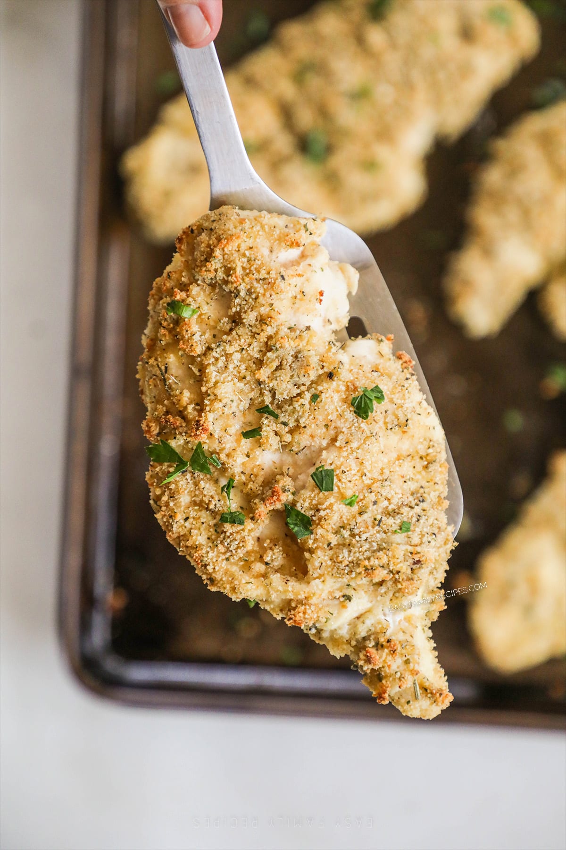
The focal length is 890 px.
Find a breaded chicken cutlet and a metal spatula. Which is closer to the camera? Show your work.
Breaded chicken cutlet: at (296, 449), depth ≈ 25.3 cm
Metal spatula: at (260, 196), depth ≈ 28.1 cm
Compare the depths: 25.3 < 28.1
Closer: breaded chicken cutlet
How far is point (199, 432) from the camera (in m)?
0.250
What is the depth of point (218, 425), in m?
0.253
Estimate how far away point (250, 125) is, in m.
0.378
